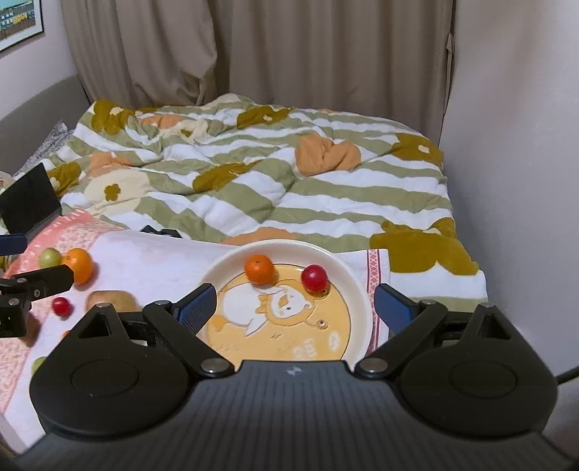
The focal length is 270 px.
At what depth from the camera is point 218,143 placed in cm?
97.4

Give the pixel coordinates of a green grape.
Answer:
(50, 257)

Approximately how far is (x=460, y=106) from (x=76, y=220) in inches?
51.67

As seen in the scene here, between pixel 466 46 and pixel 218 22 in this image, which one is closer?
pixel 466 46

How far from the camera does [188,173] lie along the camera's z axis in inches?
32.17

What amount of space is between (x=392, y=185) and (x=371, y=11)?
841 millimetres

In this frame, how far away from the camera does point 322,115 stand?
112.5cm

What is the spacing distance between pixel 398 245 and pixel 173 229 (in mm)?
506

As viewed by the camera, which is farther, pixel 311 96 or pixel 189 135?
pixel 311 96

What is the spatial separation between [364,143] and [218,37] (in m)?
0.89

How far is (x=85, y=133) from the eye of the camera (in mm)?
940

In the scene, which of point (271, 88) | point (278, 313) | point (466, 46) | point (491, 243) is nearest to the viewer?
point (278, 313)

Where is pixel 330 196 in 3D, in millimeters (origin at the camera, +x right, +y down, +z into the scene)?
(106, -74, 752)

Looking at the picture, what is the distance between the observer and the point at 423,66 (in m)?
1.01

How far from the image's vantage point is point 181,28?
0.96m

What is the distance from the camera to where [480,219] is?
0.74 meters

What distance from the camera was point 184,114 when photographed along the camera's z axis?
1142mm

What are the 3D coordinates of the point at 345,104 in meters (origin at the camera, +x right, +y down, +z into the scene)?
(0.267, -0.603, 1.262)
